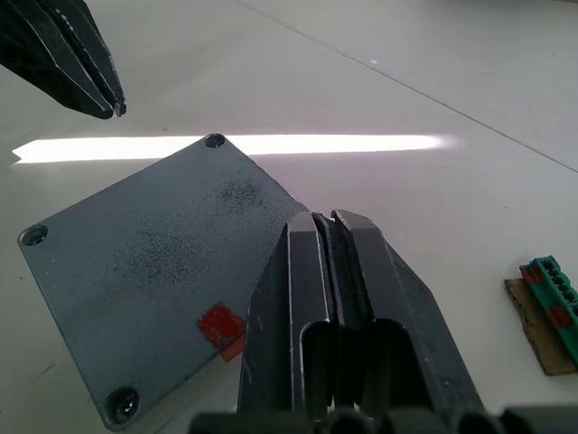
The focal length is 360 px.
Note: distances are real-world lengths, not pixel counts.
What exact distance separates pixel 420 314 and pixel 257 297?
1.27 inches

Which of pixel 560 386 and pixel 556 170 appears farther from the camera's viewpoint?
pixel 556 170

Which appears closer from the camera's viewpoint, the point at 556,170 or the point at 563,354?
the point at 563,354

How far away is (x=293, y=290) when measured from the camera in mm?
64

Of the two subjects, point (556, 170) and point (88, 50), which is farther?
point (556, 170)

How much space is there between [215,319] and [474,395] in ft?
0.204

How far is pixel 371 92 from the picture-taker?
0.260 metres

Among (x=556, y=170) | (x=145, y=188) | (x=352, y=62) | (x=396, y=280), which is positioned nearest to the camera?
(x=396, y=280)

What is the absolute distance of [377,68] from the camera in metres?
0.284

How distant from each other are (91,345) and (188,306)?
1.00 inches

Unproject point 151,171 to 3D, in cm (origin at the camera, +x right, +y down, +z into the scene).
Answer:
(-4.9, -1.5, 12.4)

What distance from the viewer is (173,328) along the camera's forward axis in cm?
9.2

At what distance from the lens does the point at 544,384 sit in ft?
0.438

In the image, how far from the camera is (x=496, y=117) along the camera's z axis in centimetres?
24.2

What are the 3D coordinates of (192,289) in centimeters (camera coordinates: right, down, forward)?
(-2.7, 2.1, 9.9)

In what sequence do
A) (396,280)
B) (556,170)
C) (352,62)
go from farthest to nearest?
(352,62), (556,170), (396,280)

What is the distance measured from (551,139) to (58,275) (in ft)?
0.901

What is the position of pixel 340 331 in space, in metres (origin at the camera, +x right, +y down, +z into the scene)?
(0.008, 0.020, 0.060)

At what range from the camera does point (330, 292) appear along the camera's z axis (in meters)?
0.064

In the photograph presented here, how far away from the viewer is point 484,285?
15.9 centimetres

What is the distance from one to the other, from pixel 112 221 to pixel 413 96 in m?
0.223

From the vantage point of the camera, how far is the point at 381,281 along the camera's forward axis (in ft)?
0.208

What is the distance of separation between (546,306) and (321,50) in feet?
0.816
